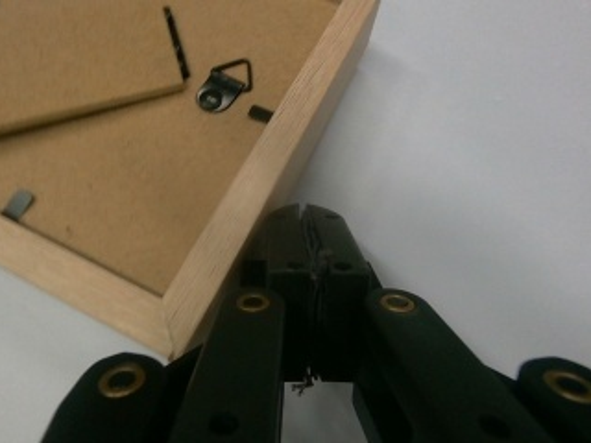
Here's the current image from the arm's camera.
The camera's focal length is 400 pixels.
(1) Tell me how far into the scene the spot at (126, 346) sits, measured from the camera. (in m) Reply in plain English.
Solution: The depth of the spot at (126, 346) is 0.087 m.
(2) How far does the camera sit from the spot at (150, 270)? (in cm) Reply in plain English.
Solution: The camera is separated from the spot at (150, 270) by 9.3 cm.
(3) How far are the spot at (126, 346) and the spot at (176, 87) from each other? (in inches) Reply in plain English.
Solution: A string stretched from the spot at (126, 346) to the spot at (176, 87) would measure 3.0 in.
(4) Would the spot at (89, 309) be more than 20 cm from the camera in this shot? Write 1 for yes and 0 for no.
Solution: 0
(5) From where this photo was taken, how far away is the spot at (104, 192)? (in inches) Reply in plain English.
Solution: Along the camera's viewing axis, the spot at (104, 192) is 4.0 in out.
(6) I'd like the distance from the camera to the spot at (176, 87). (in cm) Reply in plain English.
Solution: Measured from the camera, the spot at (176, 87) is 12.1 cm away.
